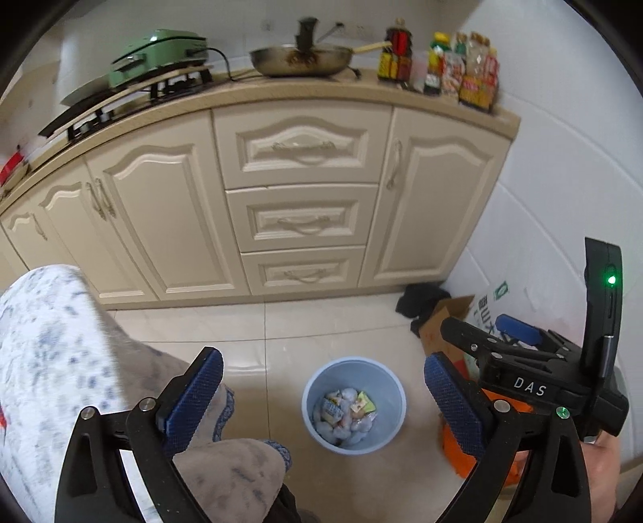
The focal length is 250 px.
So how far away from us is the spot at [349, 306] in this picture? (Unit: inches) 40.2 in or so.
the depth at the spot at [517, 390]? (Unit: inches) I'd estimate 4.0 in.
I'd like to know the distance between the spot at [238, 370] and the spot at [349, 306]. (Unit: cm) I get 49.6 cm.
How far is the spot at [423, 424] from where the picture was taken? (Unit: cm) 71.7 cm from the camera.
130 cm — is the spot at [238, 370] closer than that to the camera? Yes
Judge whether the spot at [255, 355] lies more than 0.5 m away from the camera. Yes
